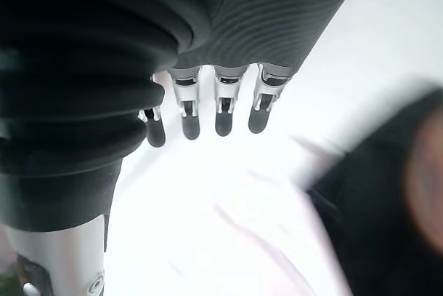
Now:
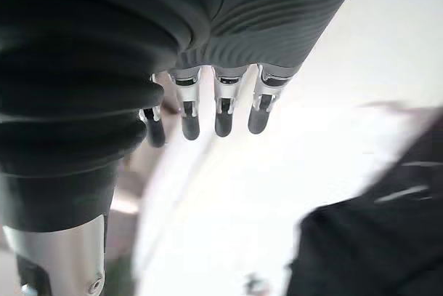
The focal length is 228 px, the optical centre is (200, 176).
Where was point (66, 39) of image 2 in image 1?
on the gripper
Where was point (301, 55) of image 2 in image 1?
on the gripper
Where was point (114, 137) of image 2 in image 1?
on the gripper
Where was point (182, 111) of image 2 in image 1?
on the gripper
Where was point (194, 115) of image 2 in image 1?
on the gripper
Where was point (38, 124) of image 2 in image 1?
on the gripper
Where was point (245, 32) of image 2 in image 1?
on the gripper
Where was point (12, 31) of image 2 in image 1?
on the gripper
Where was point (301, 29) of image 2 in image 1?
on the gripper
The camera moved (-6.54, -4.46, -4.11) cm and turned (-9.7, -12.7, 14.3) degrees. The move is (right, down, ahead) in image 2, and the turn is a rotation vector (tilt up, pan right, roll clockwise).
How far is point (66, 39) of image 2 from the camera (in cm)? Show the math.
Same point in image 1: it moves with the camera, so can't triangulate
Depth ≈ 4.4 cm
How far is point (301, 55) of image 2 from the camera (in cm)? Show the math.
Same point in image 1: it moves with the camera, so can't triangulate
Depth ≈ 9.4 cm
